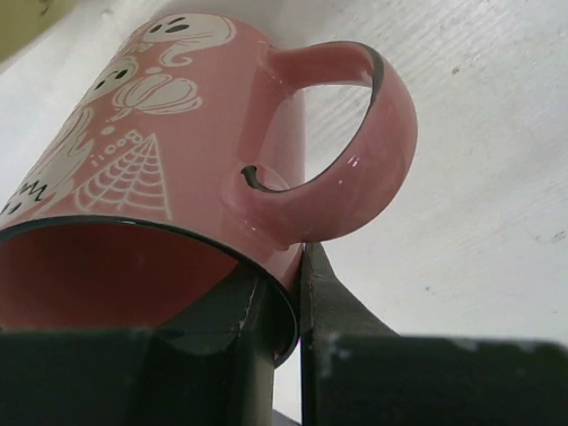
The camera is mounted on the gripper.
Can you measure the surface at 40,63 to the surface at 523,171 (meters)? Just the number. 0.252
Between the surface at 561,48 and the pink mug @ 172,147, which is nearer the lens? pink mug @ 172,147
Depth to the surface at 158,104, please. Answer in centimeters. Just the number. 12.7
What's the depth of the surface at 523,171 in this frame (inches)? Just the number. 9.1
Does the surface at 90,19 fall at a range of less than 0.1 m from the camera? no
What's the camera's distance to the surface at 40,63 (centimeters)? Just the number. 21.6
